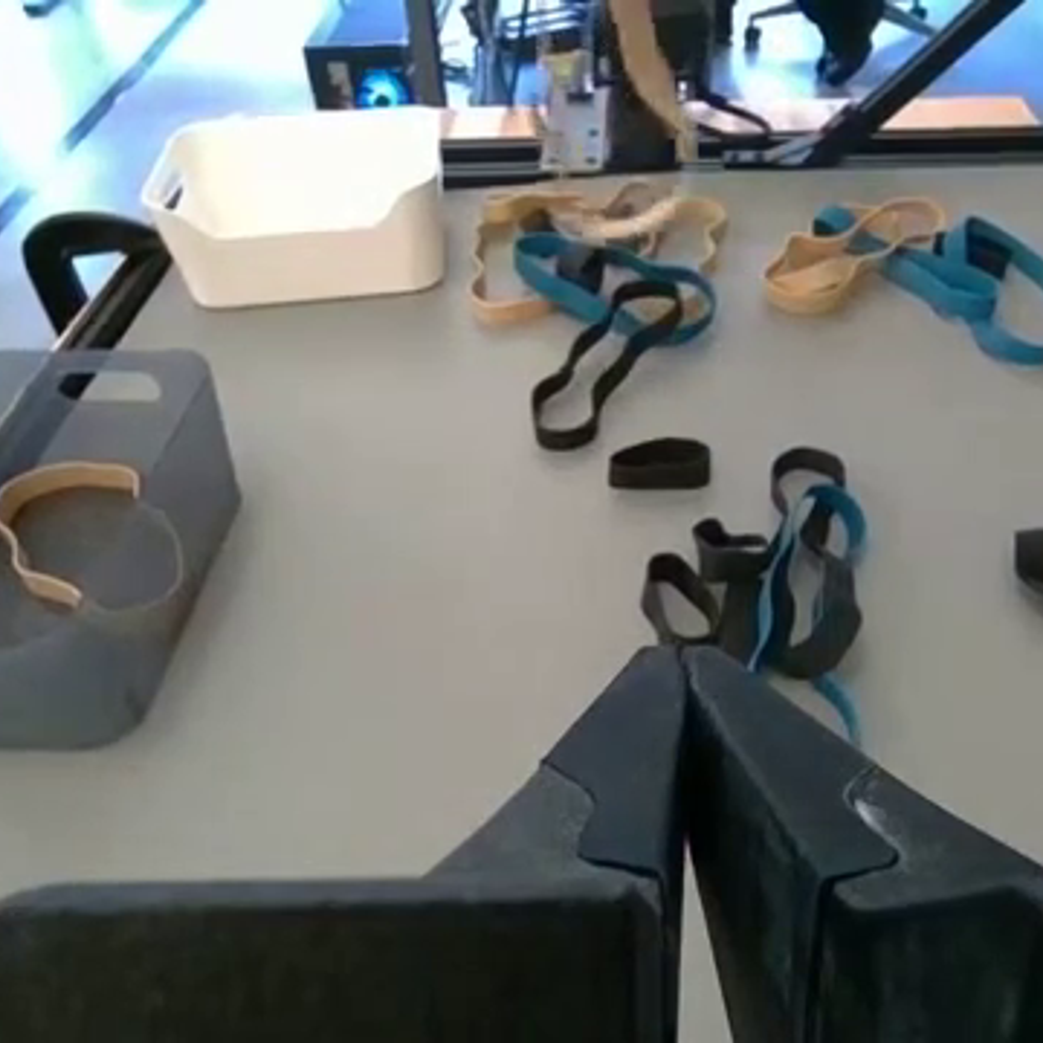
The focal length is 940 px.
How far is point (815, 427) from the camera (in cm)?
53.7
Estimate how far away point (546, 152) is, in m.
0.775
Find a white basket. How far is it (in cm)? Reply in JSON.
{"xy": [288, 198], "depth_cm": 73.7}
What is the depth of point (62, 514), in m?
0.507
